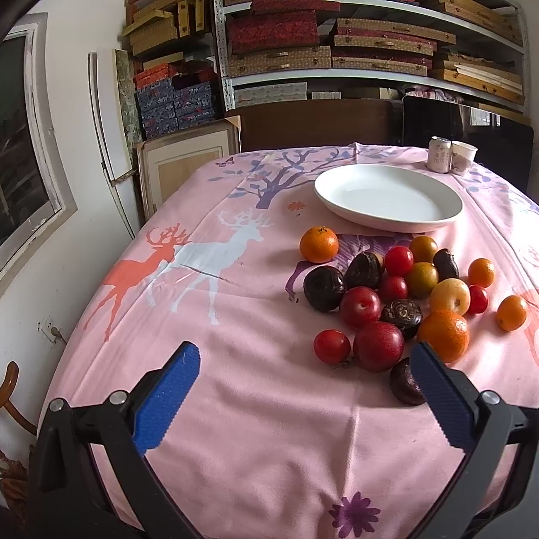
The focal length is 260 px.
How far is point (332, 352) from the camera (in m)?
0.19
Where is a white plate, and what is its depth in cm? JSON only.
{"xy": [394, 199], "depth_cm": 42.4}
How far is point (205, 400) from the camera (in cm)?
17.7
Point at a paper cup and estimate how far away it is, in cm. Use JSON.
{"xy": [463, 152], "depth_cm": 50.8}
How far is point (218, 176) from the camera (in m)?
0.59
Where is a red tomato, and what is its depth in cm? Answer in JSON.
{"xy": [399, 261], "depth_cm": 24.2}
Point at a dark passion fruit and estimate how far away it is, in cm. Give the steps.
Position in the image: (325, 289)
Opposite edges: (317, 268), (333, 309)
Span in pixels = √((333 − 317)² + (309 − 268)²) = 44 px
True span ≈ 4.4 cm
Distance from the camera = focal length × true span ÷ span in pixels = 260 × 4.4 ÷ 44 = 26.0 cm
